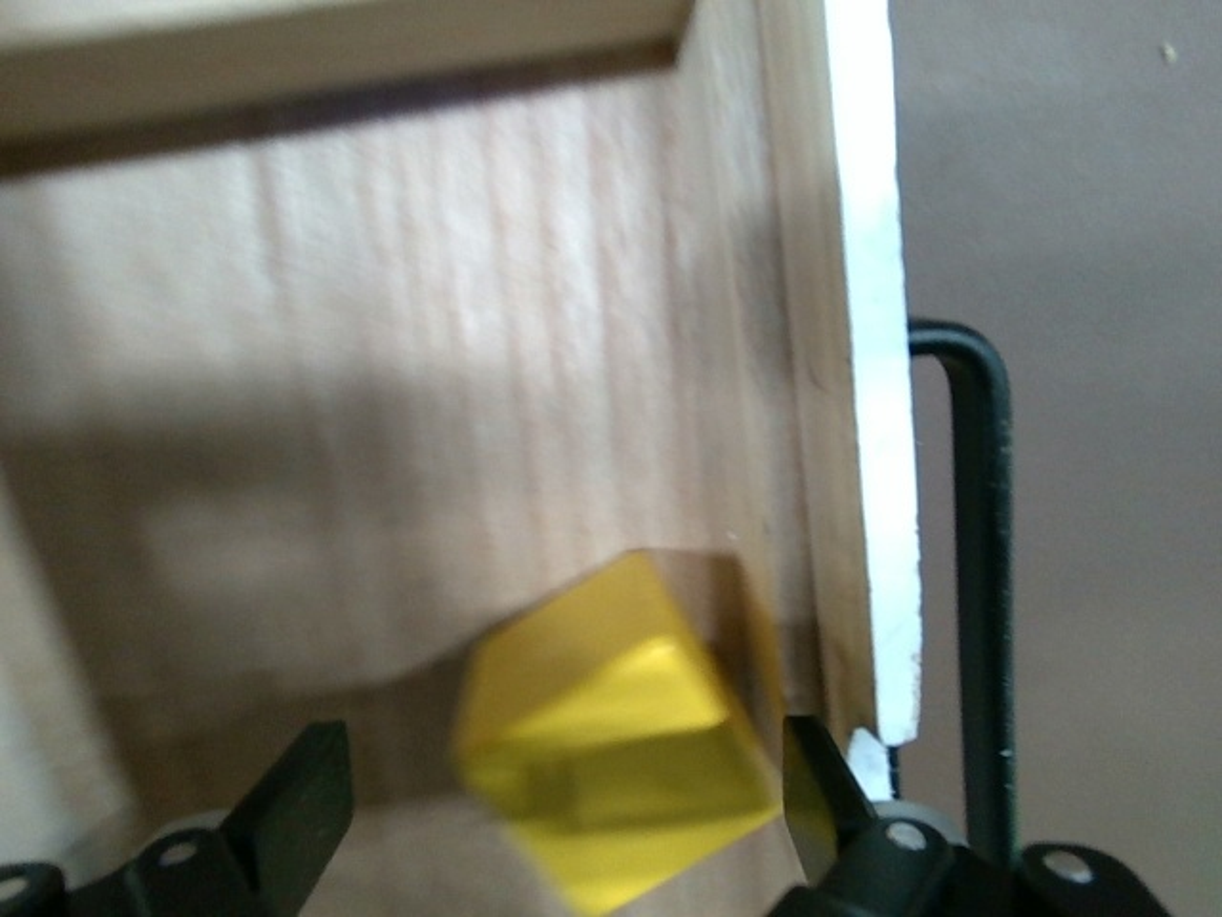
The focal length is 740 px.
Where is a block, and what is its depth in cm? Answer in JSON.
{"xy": [604, 736], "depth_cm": 15.1}
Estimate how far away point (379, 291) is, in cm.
17.5
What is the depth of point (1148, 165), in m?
0.28
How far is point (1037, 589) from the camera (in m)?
0.33
